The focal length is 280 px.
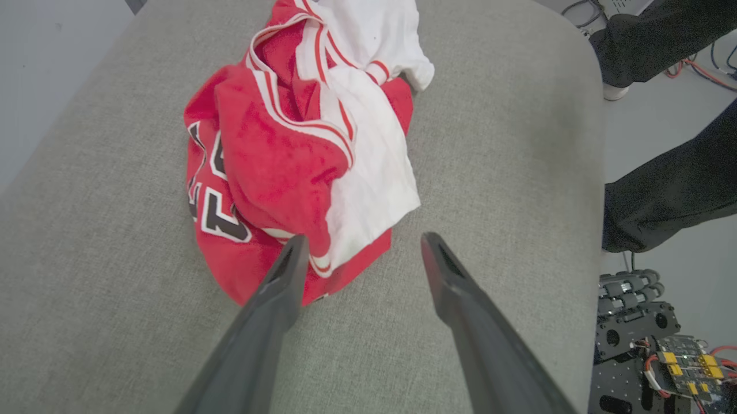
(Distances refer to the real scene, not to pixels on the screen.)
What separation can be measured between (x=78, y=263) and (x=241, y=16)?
0.271m

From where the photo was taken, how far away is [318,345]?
19.3 centimetres

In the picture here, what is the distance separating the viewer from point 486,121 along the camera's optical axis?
0.303 metres

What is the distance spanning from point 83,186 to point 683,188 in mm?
753

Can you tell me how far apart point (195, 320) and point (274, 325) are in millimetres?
156

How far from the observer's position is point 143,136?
9.28 inches

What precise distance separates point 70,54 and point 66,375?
367 millimetres

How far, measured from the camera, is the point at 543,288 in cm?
25.0

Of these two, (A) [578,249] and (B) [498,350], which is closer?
(B) [498,350]

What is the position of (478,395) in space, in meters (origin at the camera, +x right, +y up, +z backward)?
(0.026, -0.045, -0.063)

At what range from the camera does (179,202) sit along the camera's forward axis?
21.6 cm

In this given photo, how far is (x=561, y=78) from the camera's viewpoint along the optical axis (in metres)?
0.343

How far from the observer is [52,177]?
0.708 feet

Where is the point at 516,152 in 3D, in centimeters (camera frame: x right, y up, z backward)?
(15.7, 5.0, -29.7)

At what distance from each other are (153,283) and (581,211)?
0.379 m

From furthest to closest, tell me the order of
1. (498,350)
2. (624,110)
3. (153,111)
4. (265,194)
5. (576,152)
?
(624,110), (576,152), (153,111), (265,194), (498,350)

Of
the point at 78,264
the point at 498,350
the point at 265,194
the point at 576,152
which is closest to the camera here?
the point at 498,350

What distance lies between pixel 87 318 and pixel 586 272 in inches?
15.74

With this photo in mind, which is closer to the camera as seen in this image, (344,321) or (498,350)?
(498,350)

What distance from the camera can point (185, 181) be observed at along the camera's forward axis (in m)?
0.222

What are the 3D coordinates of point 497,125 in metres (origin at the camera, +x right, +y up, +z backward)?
(0.141, 0.080, -0.304)

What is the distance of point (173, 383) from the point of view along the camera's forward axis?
0.568 ft

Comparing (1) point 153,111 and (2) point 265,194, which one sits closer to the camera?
(2) point 265,194
